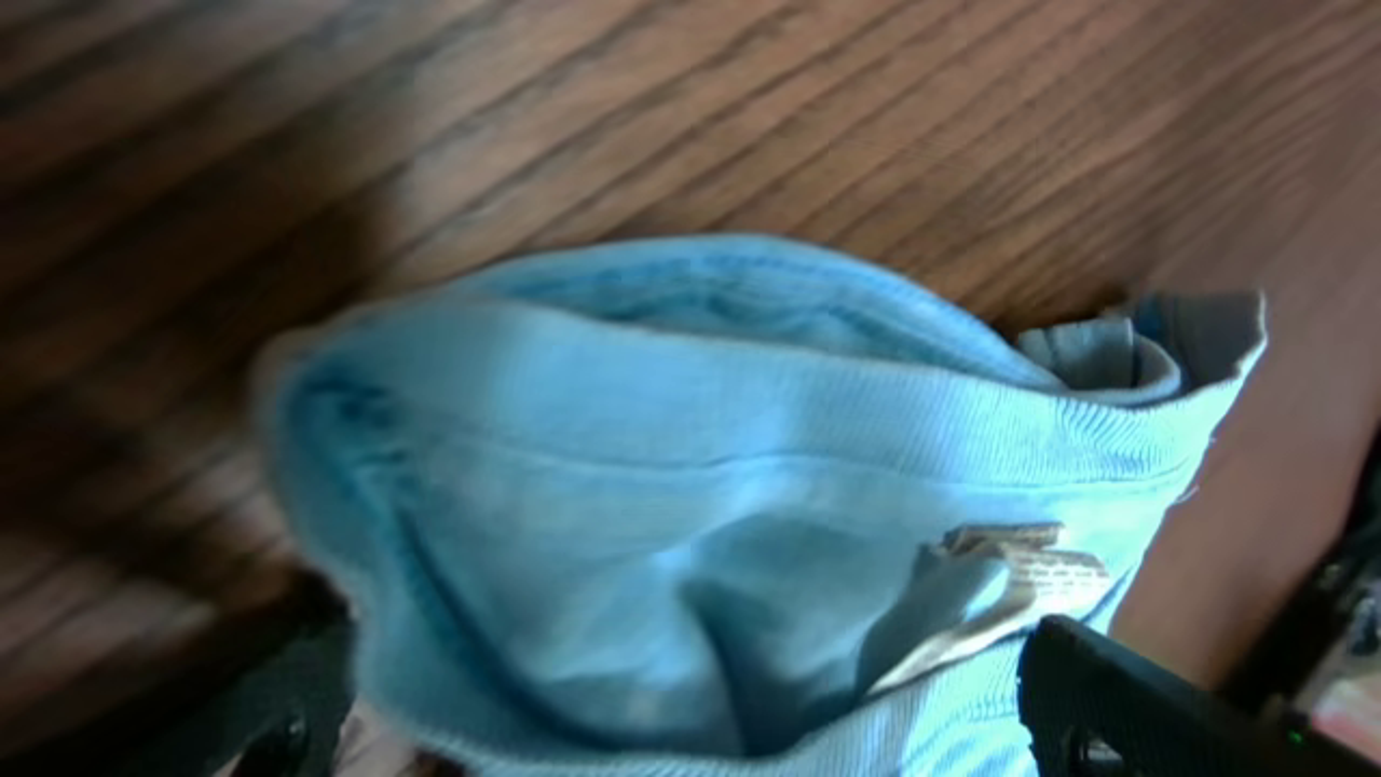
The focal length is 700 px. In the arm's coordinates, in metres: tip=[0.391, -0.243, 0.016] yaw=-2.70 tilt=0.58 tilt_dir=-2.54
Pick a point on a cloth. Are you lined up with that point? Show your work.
Cloth: at (639, 452)
Where the gripper would land: (667, 618)
Error right in the image ≈ -0.003 m
Error up in the image ≈ 0.026 m
Image right, in the arm's axes = (cos(yaw), sin(yaw)) = (cos(-2.70), sin(-2.70)) = (-0.904, -0.427)
Image up, in the arm's axes = (-sin(yaw), cos(yaw)) = (0.427, -0.904)
Move = error right × image right + error up × image up = -0.003 × (-0.904, -0.427) + 0.026 × (0.427, -0.904) = (0.014, -0.022) m
New position = tip + move = (0.391, -0.243) + (0.014, -0.022) = (0.405, -0.265) m
Distance to move = √(0.014² + (-0.022)²) = 0.026 m
Lined up (within 0.02 m)? 0.026 ≥ 0.02, so no
